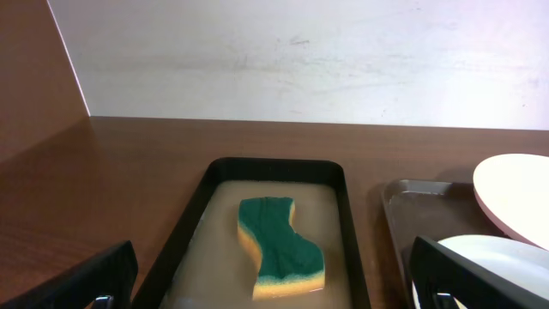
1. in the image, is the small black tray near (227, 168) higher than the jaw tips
yes
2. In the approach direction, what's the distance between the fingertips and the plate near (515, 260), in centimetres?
13.7
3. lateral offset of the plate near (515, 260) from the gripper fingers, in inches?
right by 9.8
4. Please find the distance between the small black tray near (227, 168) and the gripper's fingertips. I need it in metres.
0.345
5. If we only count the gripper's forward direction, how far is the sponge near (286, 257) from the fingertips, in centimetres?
12.3
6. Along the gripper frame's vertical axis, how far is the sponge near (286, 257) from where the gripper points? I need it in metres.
down by 0.130
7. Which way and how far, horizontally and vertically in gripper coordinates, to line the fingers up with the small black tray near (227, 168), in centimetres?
left by 7.4, then down by 13.7
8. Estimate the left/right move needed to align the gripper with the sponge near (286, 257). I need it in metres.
right by 0.012
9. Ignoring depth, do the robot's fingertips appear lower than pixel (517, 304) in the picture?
no
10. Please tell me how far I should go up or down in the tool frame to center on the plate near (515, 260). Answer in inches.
down by 5.9
